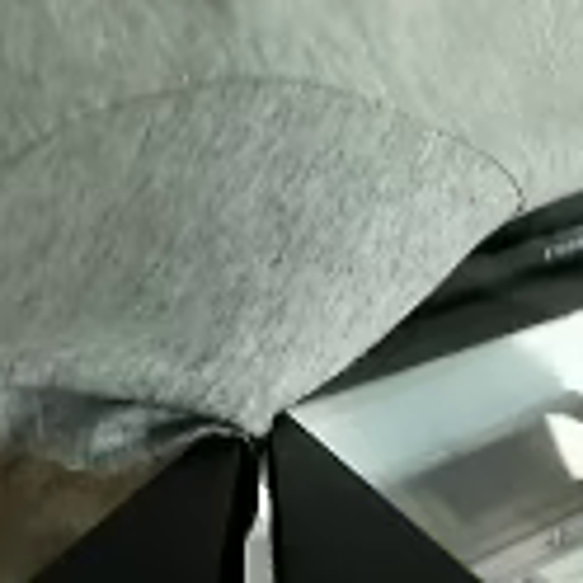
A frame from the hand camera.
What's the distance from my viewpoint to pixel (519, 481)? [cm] 44.6
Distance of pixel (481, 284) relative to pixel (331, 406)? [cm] 7.6
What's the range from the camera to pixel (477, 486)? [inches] 17.0
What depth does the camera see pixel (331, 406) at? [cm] 37.6
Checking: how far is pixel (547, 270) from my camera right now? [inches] 16.9
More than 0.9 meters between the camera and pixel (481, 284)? nope
